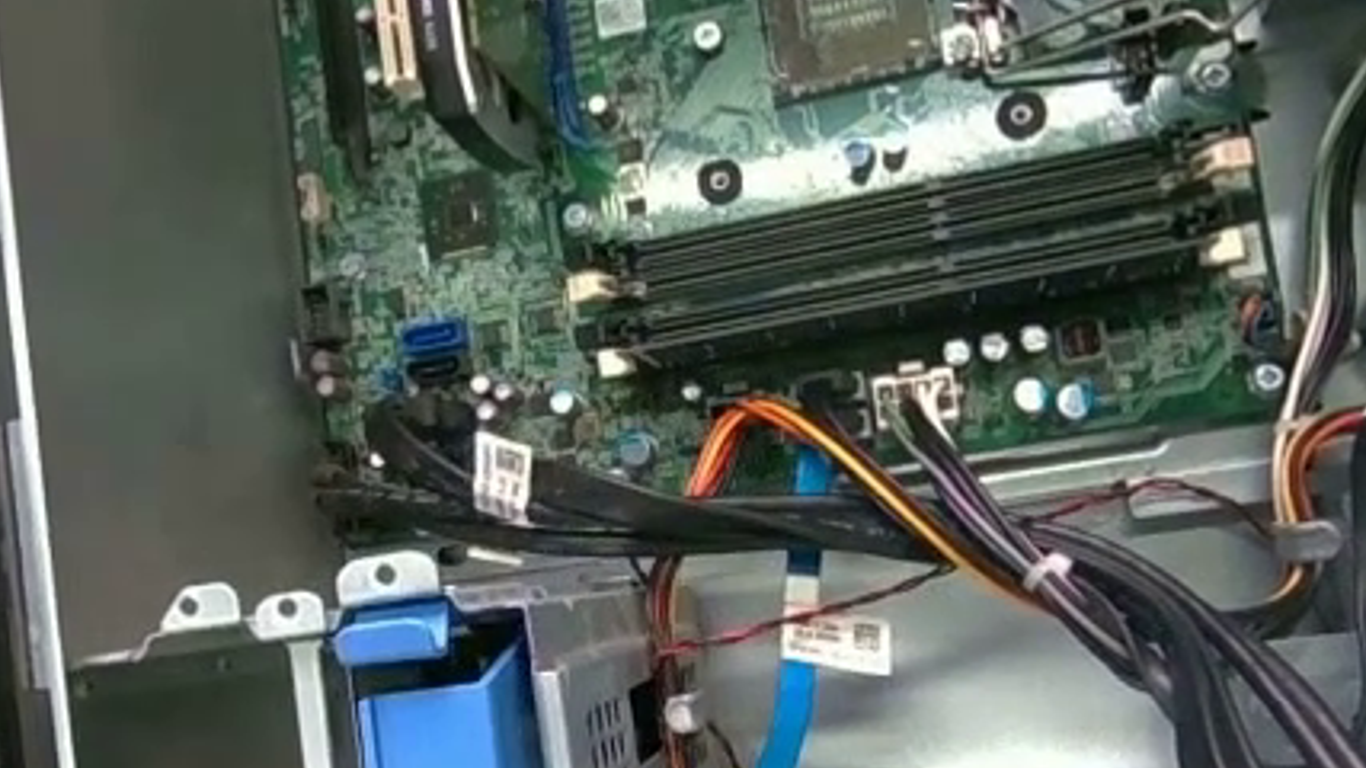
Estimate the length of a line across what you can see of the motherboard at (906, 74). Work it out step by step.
Physical size ~ 24.7 cm
Endpoints: (292, 121), (1240, 49)
Size in pixels = sqrt((1240 - 292)**2 + (121 - 49)**2) = 951 px
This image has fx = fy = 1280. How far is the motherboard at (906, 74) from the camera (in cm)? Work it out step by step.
Distance = focal length * physical size / size in pixels = 1280 * 24.7 / 951 = 33.2 cm
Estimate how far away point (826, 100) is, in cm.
32.4
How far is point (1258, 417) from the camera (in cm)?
29.8
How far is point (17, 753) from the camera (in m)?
0.205
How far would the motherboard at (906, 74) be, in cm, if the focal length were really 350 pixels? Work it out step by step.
Distance = focal length * physical size / size in pixels = 350 * 24.7 / 951 = 9.1 cm
